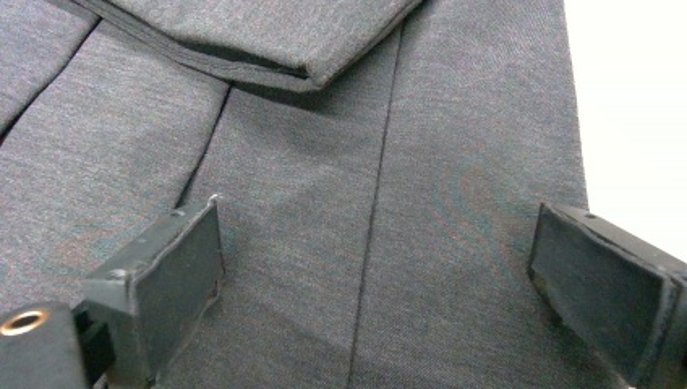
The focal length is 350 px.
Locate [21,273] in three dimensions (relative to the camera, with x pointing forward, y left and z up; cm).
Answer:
(9.1, 8.4, -2.1)

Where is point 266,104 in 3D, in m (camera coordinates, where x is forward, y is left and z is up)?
(0.129, 0.028, 0.033)

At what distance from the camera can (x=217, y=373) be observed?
85 millimetres

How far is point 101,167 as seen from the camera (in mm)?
103

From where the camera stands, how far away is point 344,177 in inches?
4.28

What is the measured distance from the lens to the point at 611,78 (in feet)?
0.447

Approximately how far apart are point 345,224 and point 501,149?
0.180ft

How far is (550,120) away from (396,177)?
57mm

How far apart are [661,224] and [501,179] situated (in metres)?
0.060

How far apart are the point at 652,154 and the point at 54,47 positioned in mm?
222

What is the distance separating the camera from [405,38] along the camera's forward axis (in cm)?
14.6

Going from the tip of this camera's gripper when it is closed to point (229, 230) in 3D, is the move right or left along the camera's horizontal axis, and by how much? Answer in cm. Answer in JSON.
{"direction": "left", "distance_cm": 4.1}

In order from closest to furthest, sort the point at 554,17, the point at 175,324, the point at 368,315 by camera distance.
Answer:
the point at 175,324, the point at 368,315, the point at 554,17

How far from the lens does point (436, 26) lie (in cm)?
14.2

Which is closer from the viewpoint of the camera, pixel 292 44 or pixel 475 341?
pixel 475 341

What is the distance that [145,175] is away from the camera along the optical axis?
10.2 cm

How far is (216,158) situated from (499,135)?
0.091 m

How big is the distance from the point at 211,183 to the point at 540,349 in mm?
100

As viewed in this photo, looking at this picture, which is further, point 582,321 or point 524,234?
point 524,234

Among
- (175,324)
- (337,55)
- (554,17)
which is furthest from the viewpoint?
(554,17)

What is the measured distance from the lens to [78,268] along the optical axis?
9.2cm

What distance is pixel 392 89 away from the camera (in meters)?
0.130

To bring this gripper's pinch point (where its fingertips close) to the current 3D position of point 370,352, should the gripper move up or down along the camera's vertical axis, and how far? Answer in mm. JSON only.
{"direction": "down", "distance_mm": 33}

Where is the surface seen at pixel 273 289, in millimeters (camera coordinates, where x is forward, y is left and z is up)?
(93, 18, -25)

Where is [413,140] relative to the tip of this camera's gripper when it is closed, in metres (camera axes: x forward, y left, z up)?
(0.000, -0.014, 0.024)

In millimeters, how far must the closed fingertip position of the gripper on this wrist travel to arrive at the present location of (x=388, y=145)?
23

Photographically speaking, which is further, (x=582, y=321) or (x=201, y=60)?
(x=201, y=60)
